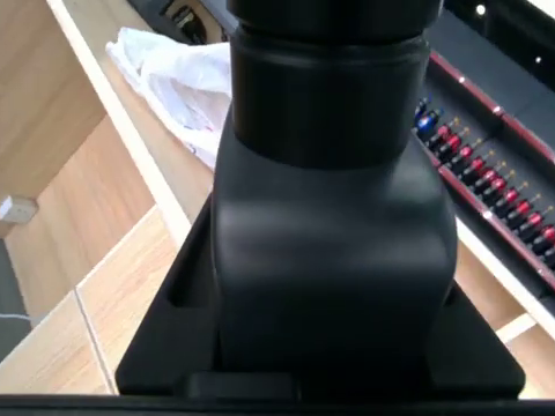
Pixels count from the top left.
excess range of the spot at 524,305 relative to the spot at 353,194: 48 centimetres
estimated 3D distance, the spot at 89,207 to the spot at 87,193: 5 centimetres
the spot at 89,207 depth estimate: 121 centimetres
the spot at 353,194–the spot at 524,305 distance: 61 centimetres
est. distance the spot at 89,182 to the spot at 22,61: 42 centimetres
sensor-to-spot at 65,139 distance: 113 centimetres
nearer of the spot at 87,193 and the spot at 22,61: The spot at 22,61
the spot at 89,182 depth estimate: 123 centimetres
